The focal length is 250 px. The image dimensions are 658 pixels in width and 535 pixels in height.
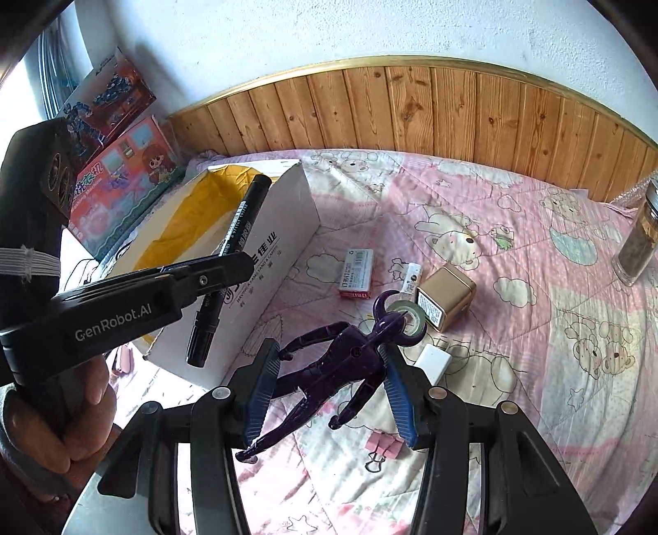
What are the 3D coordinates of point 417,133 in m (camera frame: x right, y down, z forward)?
(0.191, -0.315, 0.459)

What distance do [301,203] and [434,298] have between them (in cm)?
21.5

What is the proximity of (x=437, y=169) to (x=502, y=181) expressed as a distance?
0.140 meters

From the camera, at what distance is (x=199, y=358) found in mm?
135

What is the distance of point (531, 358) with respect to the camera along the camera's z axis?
205 millimetres

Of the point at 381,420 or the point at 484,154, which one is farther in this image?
the point at 484,154

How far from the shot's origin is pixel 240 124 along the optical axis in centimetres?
61.3

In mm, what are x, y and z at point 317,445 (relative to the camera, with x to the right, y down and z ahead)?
(-11, 164, 212)

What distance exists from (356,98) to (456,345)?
510 mm

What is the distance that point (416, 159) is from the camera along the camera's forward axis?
46.6cm

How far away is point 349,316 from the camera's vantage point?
11.67 inches

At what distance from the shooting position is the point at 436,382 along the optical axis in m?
0.211

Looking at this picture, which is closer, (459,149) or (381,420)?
(381,420)

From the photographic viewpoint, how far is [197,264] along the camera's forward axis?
0.398ft

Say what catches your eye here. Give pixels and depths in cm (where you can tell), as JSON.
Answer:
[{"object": "marker", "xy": [230, 248], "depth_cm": 15.0}, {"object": "white block", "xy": [432, 362], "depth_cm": 22.2}, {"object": "quilt", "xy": [535, 371], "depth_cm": 19.5}, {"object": "gold tin", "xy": [446, 296], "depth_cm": 23.5}, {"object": "box", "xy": [272, 264], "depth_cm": 31.4}, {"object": "tape roll", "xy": [409, 315]}]

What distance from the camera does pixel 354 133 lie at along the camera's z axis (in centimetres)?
52.1

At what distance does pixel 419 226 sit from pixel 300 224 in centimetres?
17.6

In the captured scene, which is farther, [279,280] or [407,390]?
[279,280]
